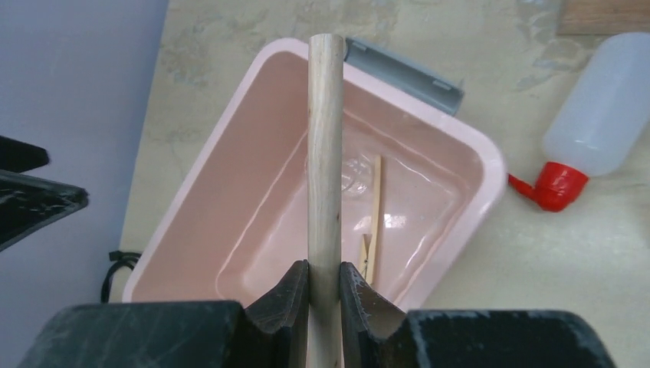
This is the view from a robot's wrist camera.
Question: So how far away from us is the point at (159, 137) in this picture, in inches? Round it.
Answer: 20 inches

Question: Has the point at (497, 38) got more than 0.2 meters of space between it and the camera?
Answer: yes

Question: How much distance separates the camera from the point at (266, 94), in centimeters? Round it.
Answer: 29 centimeters

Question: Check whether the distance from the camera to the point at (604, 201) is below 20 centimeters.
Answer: no

